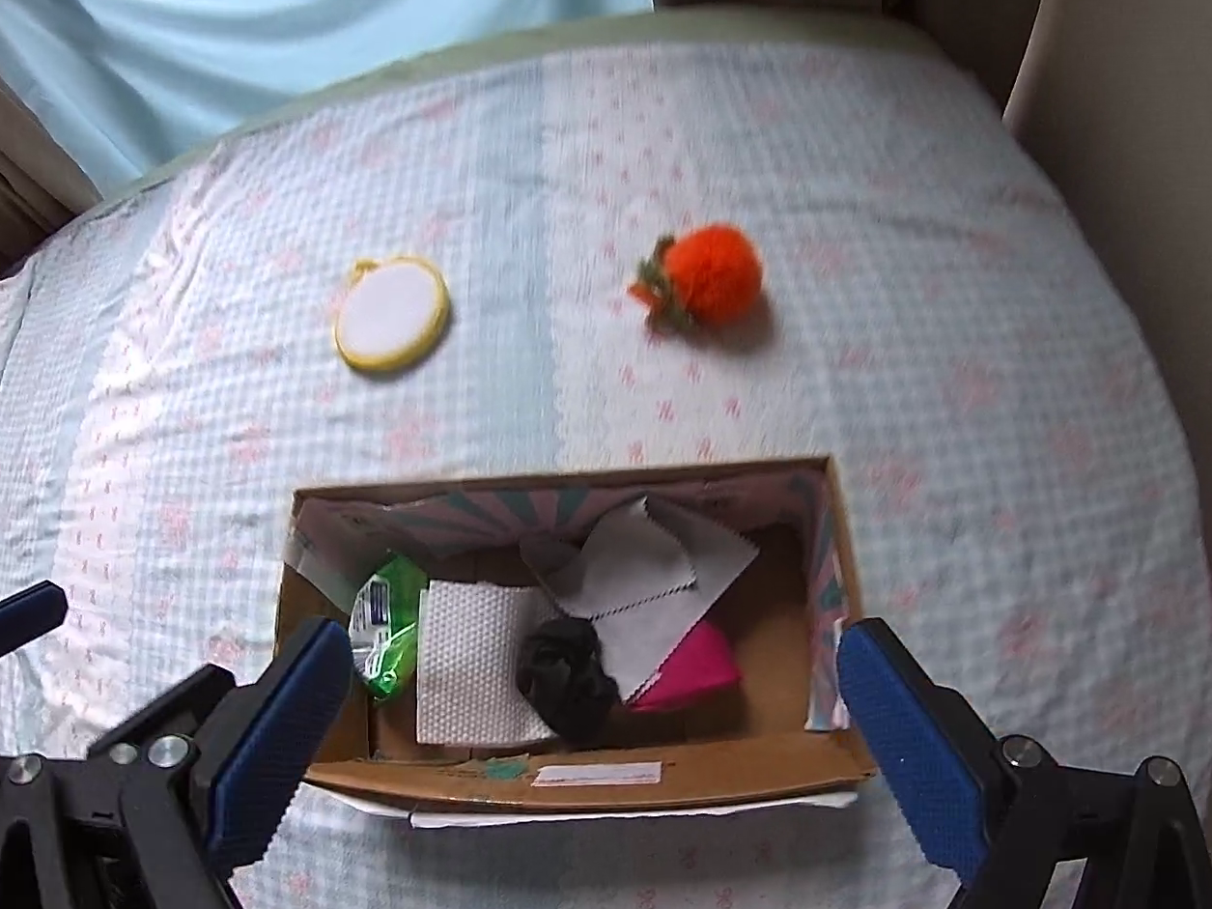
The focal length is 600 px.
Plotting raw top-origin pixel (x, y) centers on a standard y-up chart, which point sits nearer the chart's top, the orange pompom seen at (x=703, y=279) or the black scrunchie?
The black scrunchie
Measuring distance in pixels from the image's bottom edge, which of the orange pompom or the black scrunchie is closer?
The black scrunchie
